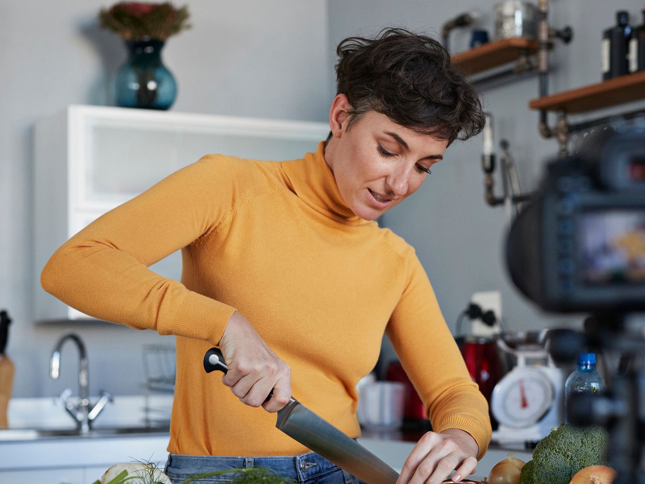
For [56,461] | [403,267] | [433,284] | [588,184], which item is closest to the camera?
[588,184]

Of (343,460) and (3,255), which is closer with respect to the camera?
(343,460)

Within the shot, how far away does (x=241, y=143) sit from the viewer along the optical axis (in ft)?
11.8

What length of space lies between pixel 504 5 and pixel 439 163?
652 millimetres

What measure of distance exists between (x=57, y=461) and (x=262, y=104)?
175 cm

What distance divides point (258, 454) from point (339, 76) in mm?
562

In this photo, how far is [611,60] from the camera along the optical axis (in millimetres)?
2582

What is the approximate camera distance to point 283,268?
1.51 metres

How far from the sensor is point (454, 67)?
1.49m

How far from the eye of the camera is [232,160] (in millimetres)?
1528

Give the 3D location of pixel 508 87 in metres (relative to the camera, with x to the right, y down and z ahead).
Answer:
(0.57, -0.47, 3.17)

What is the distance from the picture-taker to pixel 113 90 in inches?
143

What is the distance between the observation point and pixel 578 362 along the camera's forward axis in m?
1.70

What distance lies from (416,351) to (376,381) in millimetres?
1957

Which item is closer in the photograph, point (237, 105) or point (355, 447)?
point (355, 447)

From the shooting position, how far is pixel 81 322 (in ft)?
11.8

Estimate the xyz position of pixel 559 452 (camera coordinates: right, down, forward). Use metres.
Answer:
(0.29, 0.26, 1.25)

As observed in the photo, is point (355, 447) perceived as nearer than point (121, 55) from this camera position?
Yes

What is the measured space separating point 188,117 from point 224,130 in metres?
0.14

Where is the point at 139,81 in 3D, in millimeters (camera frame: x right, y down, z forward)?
(-622, -545, 3520)

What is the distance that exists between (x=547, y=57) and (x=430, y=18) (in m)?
0.72

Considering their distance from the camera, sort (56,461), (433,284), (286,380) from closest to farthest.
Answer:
(286,380)
(56,461)
(433,284)

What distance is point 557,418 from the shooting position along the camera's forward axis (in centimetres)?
253
